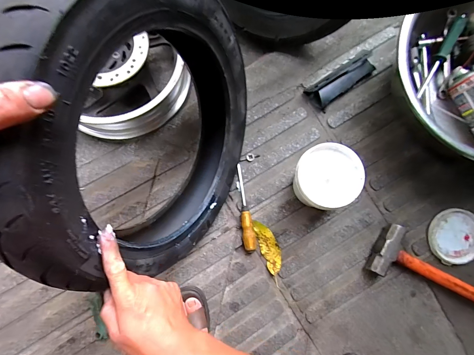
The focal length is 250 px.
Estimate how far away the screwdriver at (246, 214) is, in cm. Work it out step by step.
Opposite edges: (237, 165), (254, 251)
Real size across the view ~ 20.4 cm
Size in the image = sqrt((254 - 237)**2 + (251 - 165)**2) = 88 px
Distance = focal length * real size / size in the image = 250 * 20.4 / 88 = 58.0 cm
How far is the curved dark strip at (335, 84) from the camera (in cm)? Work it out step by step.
Opposite edges: (306, 95), (371, 51)
Real size across the view ~ 18.8 cm
Size in the image = sqrt((371 - 306)**2 + (95 - 51)**2) = 78 px
Distance = focal length * real size / size in the image = 250 * 18.8 / 78 = 60.3 cm
